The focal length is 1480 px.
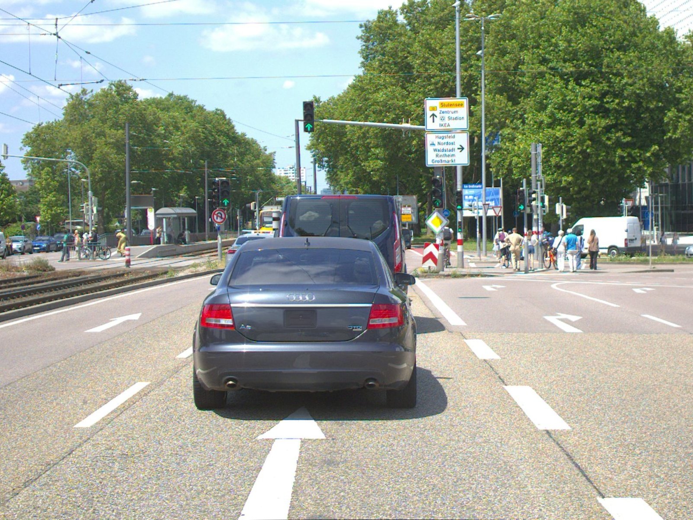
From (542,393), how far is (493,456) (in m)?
3.75

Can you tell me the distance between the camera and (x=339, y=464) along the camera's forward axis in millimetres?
9468

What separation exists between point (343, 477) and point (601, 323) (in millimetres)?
15262

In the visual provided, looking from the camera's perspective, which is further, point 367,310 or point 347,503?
point 367,310

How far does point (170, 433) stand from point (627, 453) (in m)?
3.37

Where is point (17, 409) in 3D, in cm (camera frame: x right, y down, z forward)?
(-279, 126, 1263)

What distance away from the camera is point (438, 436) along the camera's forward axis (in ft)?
36.1

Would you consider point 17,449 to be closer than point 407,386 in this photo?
Yes

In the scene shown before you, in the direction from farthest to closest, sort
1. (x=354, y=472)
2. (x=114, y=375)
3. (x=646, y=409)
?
1. (x=114, y=375)
2. (x=646, y=409)
3. (x=354, y=472)

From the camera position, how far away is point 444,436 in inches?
442

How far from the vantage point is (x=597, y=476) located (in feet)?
29.9

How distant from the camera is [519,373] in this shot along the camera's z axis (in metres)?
15.6

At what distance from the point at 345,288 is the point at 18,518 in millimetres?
4186

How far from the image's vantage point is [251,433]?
1115 centimetres

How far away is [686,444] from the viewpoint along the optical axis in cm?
1053

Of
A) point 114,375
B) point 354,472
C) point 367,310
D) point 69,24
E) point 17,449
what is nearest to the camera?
point 354,472

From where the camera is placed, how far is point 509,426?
11.4 m

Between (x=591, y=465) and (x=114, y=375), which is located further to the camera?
(x=114, y=375)

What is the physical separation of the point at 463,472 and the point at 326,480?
0.95 m

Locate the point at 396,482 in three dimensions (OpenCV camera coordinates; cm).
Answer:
(30, 133, 893)

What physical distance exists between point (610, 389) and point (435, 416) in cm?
285

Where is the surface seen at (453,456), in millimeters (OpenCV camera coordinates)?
(713, 1307, 9915)

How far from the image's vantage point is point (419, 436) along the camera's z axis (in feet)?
35.9
